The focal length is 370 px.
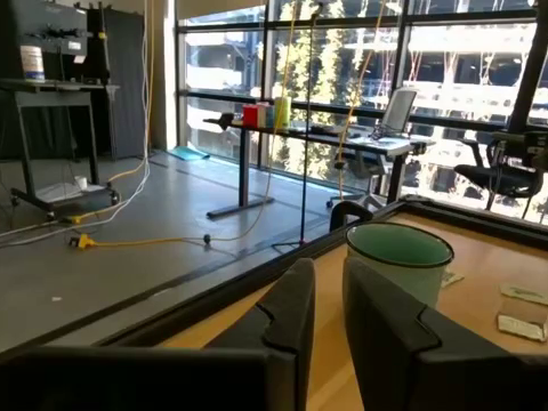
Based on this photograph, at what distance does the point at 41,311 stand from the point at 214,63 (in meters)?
3.50

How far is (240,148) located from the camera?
3.22 meters

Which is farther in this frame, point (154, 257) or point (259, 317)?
point (154, 257)

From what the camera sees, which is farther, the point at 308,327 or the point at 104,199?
the point at 104,199

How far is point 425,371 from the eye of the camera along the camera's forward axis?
0.174 ft

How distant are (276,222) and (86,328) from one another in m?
1.70

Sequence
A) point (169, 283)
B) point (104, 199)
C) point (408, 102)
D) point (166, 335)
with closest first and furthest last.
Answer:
point (166, 335) < point (169, 283) < point (408, 102) < point (104, 199)

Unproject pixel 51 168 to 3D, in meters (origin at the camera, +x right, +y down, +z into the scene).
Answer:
(-2.199, -0.367, 3.709)

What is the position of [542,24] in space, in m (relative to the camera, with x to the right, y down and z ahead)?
(0.764, -0.514, 1.021)

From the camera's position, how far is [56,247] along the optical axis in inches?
94.61

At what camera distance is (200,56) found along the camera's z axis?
4.58 meters

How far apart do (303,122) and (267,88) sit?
1.46 metres

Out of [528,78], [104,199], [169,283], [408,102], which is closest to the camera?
[528,78]

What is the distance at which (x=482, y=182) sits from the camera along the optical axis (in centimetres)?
246.6

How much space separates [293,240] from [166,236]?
920 mm

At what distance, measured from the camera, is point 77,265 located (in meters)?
2.20

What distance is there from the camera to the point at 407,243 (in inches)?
16.23

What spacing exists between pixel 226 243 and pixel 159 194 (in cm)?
126.5

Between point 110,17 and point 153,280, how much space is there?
10.423 feet

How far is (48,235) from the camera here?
256.0cm

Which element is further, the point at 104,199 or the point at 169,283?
the point at 104,199

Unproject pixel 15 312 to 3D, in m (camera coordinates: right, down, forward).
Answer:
(-1.212, 0.501, 1.748)

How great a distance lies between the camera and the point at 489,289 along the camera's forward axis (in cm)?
49.3
